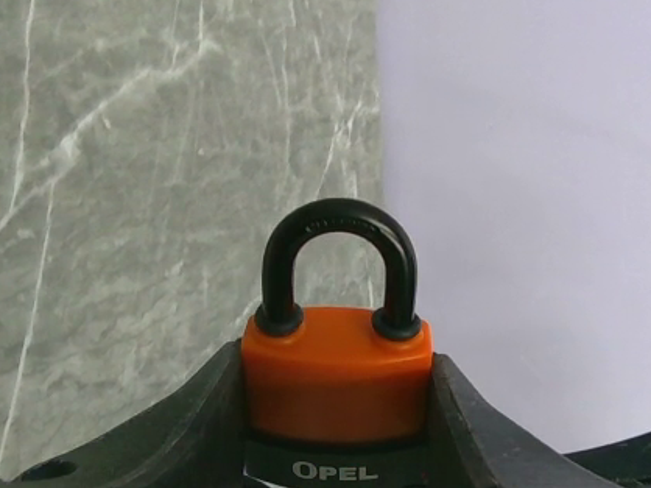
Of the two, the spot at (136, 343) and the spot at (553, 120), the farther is the spot at (553, 120).
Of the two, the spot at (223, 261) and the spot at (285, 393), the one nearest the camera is the spot at (285, 393).
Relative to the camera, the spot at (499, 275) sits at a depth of 64 cm.
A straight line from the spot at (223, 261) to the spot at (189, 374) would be 9 cm long.
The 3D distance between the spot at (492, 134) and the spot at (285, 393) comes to 56 cm.
